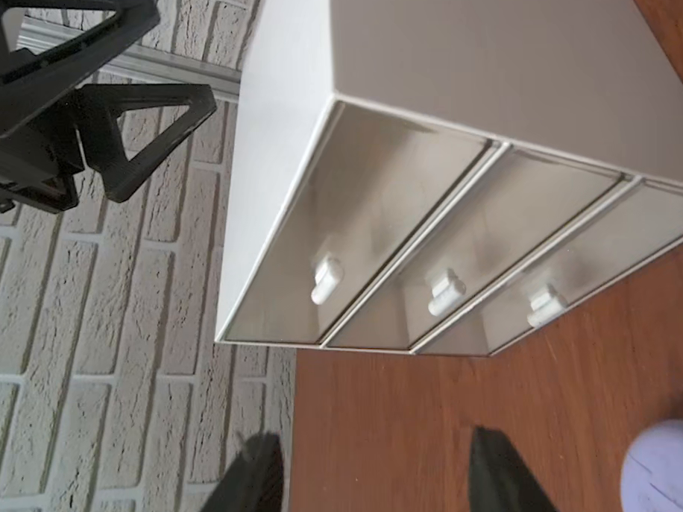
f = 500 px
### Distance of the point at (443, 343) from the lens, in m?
Somewhere near 0.249 m.

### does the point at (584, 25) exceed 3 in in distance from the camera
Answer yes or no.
yes

